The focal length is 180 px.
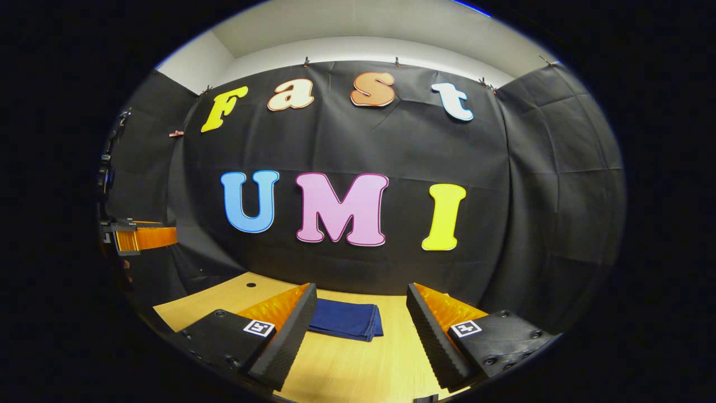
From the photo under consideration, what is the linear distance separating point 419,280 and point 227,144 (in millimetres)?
1222

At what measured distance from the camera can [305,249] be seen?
0.713 m

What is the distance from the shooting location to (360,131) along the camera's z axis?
2.283 feet

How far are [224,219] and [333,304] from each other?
0.705 m

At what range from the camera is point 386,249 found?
68.7 centimetres

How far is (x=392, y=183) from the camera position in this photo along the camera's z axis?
681 mm

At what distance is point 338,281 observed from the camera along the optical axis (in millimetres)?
755

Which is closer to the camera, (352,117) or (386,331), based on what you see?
(386,331)

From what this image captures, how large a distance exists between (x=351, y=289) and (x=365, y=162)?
25.45 inches

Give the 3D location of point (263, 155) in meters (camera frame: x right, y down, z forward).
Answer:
(-0.433, -0.258, 0.709)

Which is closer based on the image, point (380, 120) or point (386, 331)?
point (386, 331)

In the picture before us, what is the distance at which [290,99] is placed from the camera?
0.714m

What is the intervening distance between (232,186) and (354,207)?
0.607 meters

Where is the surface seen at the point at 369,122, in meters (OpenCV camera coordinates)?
(0.045, -0.403, 0.698)

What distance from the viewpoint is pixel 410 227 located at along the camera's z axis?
67.7 cm

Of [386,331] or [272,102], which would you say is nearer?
[386,331]

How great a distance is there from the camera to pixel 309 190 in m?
0.691

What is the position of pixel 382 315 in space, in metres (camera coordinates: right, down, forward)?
(0.094, 0.501, 0.599)

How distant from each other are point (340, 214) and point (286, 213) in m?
0.232

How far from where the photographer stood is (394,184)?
68.0 centimetres

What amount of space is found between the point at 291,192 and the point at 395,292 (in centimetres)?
68.5
